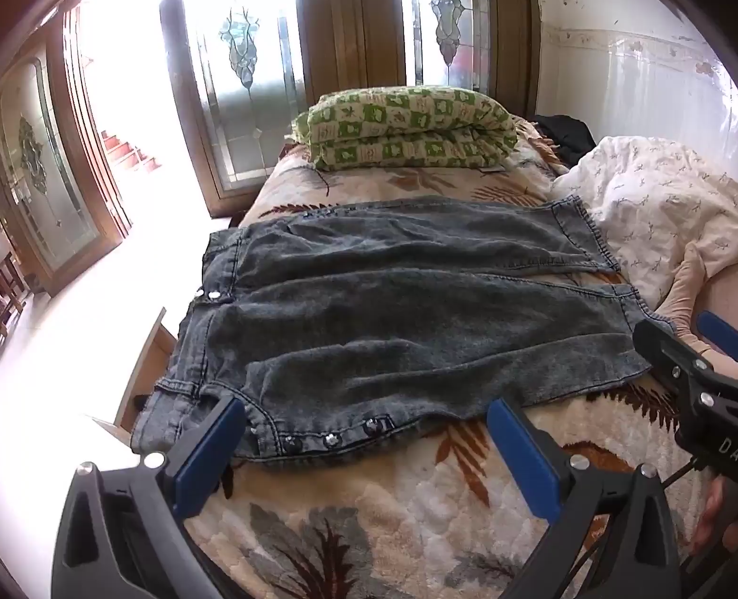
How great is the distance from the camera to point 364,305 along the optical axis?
0.270 metres

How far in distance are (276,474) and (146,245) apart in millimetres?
1714

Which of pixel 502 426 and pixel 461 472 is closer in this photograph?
pixel 502 426

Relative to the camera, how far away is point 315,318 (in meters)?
0.263

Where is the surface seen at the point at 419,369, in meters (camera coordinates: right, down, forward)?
(0.043, 0.059, 0.238)

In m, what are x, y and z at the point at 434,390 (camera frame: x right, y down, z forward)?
(0.053, 0.072, 0.222)

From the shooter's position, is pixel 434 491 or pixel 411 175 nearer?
pixel 434 491

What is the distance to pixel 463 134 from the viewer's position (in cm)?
54.2

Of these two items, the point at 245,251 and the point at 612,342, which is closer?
the point at 612,342

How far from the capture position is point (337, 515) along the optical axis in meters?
0.167

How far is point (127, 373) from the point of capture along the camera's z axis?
415 mm

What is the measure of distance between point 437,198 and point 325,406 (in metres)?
0.352

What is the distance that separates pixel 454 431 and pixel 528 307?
150 mm

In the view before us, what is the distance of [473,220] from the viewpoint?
403 mm

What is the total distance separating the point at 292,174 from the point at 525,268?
1.653ft

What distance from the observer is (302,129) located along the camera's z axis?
0.498 metres

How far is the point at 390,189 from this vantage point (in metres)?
0.485
